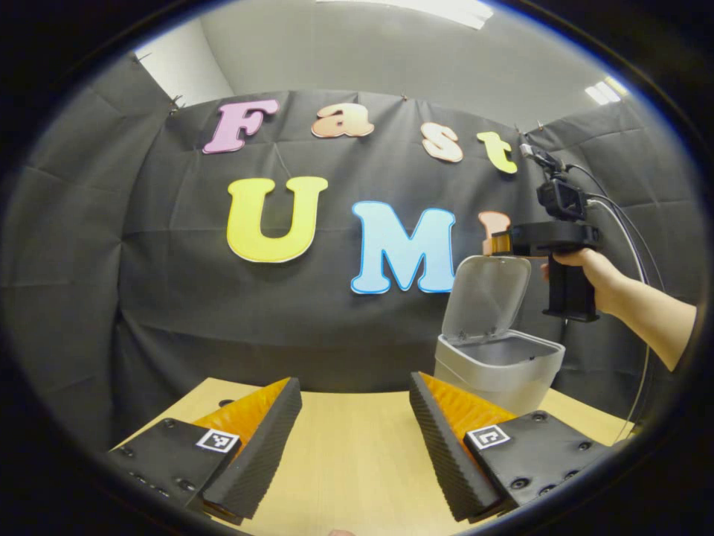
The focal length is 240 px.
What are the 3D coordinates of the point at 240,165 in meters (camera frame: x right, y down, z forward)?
(-0.431, -0.442, 0.742)

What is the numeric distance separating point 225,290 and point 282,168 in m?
0.53

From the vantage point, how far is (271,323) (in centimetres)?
70.9

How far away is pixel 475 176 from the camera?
89.5cm

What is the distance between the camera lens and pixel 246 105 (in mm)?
772

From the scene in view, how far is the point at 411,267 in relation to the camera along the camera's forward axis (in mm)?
785

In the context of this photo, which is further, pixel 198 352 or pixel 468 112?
pixel 468 112

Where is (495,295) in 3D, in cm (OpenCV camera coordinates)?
(31.8, 7.0, 47.6)

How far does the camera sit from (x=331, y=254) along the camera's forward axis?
0.76 meters

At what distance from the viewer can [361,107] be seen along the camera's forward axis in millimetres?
850

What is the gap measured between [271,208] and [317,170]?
0.23 m

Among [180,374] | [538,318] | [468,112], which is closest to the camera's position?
[180,374]

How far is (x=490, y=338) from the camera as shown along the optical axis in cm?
48.1

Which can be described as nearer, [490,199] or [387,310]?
[387,310]

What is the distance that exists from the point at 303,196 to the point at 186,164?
1.819ft

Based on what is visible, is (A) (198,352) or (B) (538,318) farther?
(B) (538,318)

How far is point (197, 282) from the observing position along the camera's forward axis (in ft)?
2.22

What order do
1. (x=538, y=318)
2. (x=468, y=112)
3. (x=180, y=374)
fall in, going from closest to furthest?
(x=180, y=374)
(x=538, y=318)
(x=468, y=112)

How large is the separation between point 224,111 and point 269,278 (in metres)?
0.94

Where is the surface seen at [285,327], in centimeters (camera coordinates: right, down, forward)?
(-22.9, 21.4, 71.4)

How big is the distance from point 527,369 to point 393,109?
46.42 inches

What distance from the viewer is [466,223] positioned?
33.78 inches

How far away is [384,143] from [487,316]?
80.2 centimetres
